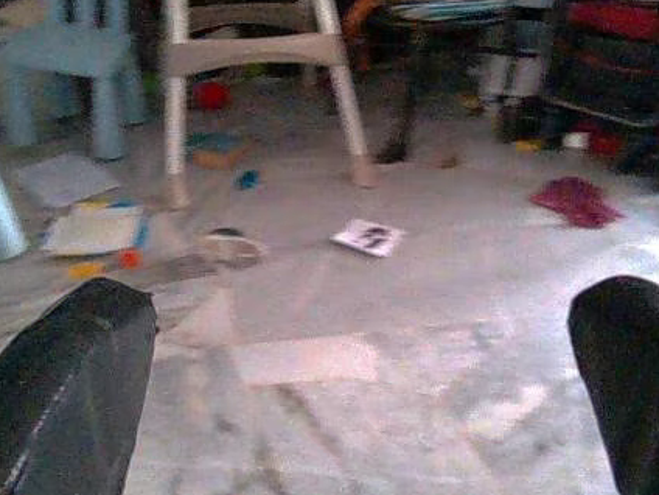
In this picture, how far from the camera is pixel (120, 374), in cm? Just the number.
8.2
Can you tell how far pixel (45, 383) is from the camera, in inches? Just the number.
2.6
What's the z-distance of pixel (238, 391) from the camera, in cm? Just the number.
106.3
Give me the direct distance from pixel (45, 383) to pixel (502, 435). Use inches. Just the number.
41.0
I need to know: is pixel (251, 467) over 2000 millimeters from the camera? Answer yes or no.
no
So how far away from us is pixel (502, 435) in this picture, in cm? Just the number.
101.6
